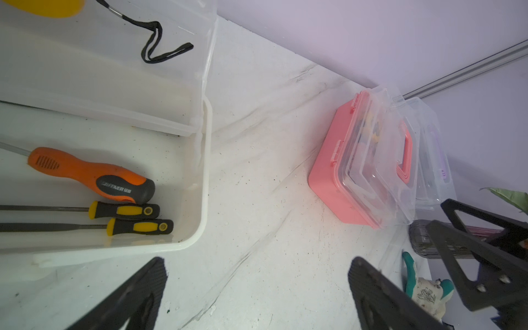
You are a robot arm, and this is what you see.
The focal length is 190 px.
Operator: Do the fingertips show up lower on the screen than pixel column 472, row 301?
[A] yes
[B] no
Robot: B
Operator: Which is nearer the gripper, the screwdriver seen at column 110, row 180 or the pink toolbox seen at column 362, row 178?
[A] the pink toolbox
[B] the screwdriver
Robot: B
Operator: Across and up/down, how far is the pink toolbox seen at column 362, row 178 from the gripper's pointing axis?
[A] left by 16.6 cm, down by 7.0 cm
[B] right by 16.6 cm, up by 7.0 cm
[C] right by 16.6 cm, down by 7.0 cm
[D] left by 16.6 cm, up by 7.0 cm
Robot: C
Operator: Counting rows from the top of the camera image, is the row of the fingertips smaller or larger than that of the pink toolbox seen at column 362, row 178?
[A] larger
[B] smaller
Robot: A
